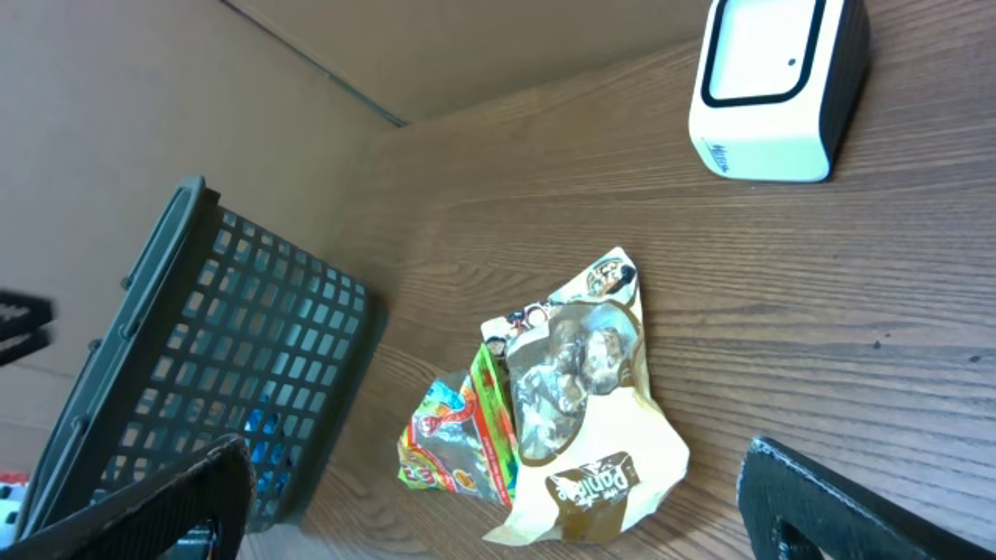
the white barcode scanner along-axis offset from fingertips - 27.4 cm
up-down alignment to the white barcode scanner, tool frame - 6.4 cm up
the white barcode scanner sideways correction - 18.1 cm to the right
